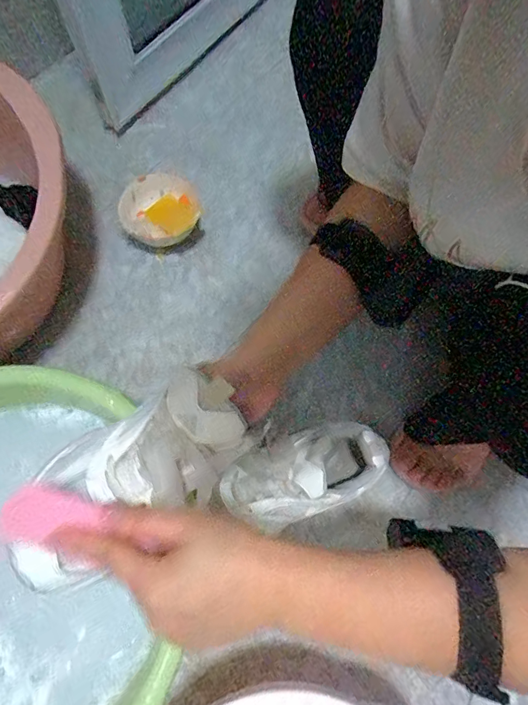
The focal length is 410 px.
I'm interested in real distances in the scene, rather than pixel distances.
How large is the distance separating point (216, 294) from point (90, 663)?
0.438 metres

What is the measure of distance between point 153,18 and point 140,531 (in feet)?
2.276

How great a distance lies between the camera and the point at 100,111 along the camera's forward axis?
63.9 cm

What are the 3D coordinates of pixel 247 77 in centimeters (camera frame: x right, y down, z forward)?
(-3.1, -50.3, 74.4)

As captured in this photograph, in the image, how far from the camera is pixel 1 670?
1.218ft

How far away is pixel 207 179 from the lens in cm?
66.5

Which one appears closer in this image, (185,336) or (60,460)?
(60,460)

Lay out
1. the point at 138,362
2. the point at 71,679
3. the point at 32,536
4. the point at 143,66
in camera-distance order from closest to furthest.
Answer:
the point at 32,536 → the point at 71,679 → the point at 138,362 → the point at 143,66

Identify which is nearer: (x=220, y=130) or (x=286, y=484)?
(x=286, y=484)

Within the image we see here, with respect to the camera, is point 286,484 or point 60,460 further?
point 286,484

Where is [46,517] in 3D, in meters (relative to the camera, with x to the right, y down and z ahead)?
(-0.139, 0.105, 0.260)

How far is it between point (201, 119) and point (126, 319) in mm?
384

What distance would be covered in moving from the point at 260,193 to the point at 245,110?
183mm

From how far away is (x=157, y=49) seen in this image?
0.643 m

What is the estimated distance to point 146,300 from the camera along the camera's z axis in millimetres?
588

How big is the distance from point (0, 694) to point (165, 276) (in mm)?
488

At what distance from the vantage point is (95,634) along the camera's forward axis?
382 millimetres

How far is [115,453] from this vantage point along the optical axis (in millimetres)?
299

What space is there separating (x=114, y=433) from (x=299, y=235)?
1.392 ft

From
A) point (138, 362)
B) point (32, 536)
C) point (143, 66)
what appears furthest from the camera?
point (143, 66)

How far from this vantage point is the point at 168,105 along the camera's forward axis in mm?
709

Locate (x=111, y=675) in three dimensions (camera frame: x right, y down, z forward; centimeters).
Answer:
(-13.8, 29.3, 37.0)

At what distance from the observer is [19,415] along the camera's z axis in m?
0.453
